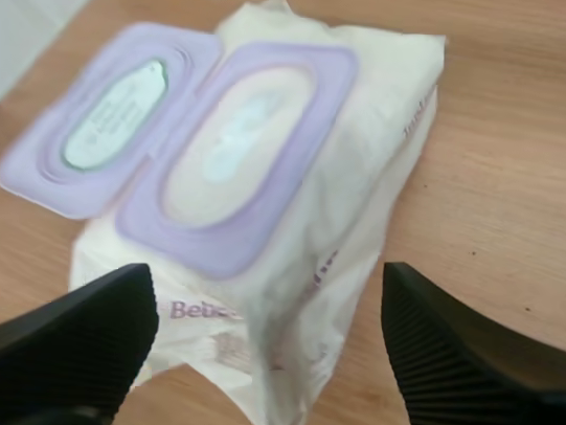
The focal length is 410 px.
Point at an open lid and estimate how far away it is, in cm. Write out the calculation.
Pixel: (104, 118)
Edge pixels: (35, 201), (194, 31)
Apparent size = sqrt((194 - 35)**2 + (201 - 31)**2) = 233 px
Real size ~ 11.0 cm
Depth = focal length * real size / apparent size = 410 * 11.0 / 233 = 19.4 cm
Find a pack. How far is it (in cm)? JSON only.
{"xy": [386, 118], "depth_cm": 17.2}
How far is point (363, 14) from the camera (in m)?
0.288
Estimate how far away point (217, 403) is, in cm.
18.5
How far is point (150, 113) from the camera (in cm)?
18.5
